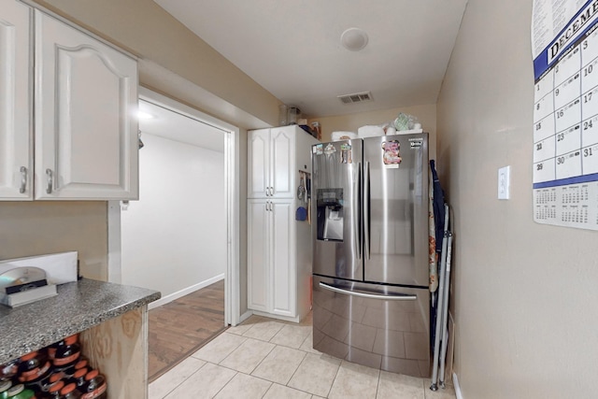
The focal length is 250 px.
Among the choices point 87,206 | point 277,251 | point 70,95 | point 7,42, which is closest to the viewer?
point 7,42

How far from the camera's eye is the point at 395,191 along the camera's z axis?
72.0 inches

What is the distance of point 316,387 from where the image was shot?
1763mm

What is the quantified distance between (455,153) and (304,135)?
1.52 m

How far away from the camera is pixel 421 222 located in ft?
5.78

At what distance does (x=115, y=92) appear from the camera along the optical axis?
4.16 feet

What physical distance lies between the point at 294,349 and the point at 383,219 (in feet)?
4.68

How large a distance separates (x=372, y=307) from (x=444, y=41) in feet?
6.75

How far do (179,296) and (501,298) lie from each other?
370cm

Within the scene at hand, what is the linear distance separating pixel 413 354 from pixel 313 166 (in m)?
1.62

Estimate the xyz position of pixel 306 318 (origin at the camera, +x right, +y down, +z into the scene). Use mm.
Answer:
(91, 1364, 2816)

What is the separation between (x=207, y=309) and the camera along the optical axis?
3.09 m

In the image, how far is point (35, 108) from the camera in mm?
984

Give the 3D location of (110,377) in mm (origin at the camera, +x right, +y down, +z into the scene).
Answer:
(-861, 816, 1121)

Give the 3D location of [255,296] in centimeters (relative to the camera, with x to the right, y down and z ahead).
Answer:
(-50, 111, 279)

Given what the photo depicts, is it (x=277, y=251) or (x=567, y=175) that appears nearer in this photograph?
(x=567, y=175)

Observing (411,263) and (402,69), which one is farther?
(402,69)

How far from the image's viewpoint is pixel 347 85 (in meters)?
2.47

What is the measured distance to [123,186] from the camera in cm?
133

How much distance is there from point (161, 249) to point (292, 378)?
2.47m

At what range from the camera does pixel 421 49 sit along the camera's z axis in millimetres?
1914

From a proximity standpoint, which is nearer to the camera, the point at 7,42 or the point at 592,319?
the point at 592,319

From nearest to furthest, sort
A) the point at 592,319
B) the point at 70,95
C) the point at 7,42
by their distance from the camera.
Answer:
1. the point at 592,319
2. the point at 7,42
3. the point at 70,95
